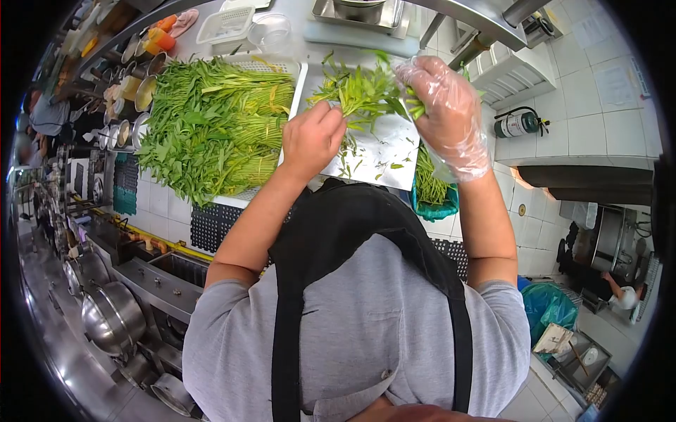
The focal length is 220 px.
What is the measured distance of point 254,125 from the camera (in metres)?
0.53

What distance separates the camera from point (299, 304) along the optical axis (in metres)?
0.21

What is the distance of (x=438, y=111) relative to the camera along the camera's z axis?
7.76 inches

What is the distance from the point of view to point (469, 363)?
6.00 inches

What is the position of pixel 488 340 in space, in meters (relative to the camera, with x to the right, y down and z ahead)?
(0.171, 0.152, 0.167)

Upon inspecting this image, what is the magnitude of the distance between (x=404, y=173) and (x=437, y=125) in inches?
16.59

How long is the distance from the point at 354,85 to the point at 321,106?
3.89 inches

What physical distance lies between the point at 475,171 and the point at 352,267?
0.20 metres

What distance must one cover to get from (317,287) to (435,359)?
0.15 metres

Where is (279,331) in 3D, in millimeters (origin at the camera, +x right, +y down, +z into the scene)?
(-58, 122, 184)

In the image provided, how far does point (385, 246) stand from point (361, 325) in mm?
122

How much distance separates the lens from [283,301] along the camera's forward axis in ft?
0.69

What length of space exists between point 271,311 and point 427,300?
0.582ft

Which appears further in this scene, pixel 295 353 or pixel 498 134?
pixel 498 134

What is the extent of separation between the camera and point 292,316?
0.20m

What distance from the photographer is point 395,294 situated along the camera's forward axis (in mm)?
222

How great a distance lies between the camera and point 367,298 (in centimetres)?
22.2

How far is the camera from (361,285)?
23.6 cm

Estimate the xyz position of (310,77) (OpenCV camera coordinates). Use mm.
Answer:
(-91, -420, 601)

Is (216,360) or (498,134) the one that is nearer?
(216,360)
